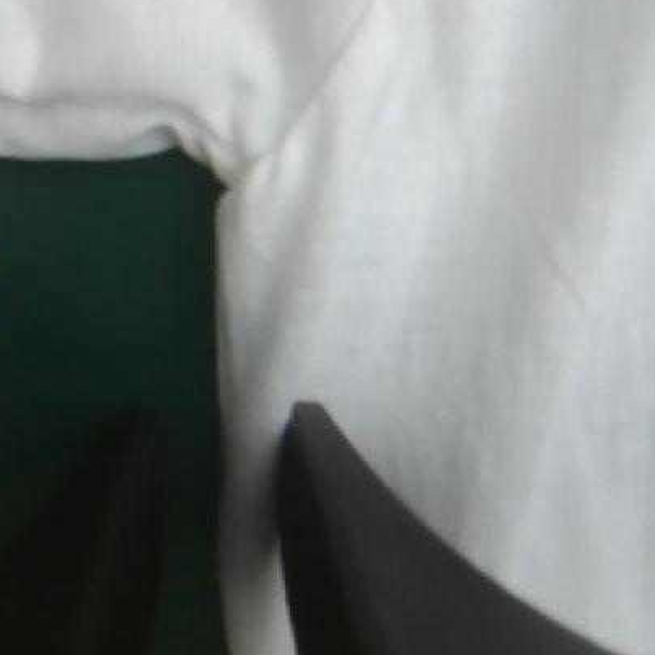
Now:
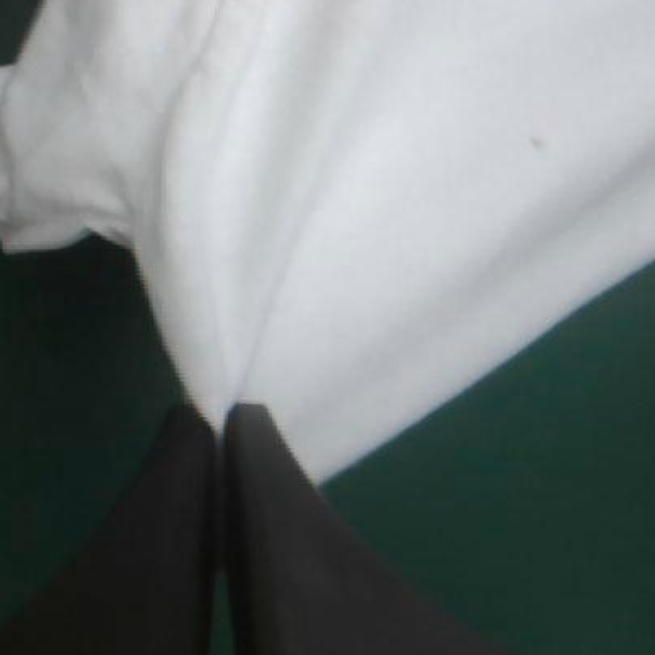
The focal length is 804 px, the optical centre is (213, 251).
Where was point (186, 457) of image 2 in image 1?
on the gripper
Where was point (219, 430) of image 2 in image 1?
on the gripper
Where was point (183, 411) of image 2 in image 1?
on the gripper
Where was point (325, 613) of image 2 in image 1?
on the gripper
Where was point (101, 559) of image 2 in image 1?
on the gripper
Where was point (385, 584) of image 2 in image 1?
on the gripper
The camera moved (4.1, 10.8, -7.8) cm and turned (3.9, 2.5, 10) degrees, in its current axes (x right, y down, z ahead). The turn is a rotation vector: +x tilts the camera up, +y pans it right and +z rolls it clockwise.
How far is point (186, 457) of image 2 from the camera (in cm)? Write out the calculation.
Same point in image 1: it moves with the camera, so can't triangulate
Depth by eye ~ 9.8 cm
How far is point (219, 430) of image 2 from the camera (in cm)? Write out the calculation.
Same point in image 1: it moves with the camera, so can't triangulate
Depth by eye ~ 10.7 cm
